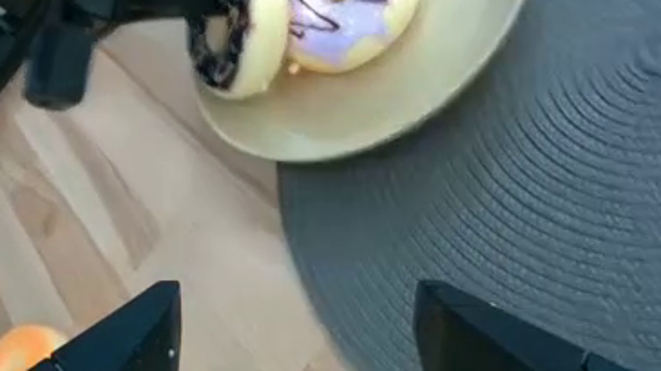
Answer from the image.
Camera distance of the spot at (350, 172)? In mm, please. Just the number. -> 304
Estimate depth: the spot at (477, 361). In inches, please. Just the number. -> 3.5
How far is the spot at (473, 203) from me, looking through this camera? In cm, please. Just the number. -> 26.8
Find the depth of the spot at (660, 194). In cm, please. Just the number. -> 23.8
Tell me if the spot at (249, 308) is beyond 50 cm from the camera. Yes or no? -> No
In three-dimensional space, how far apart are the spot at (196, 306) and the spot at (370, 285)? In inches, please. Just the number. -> 4.0
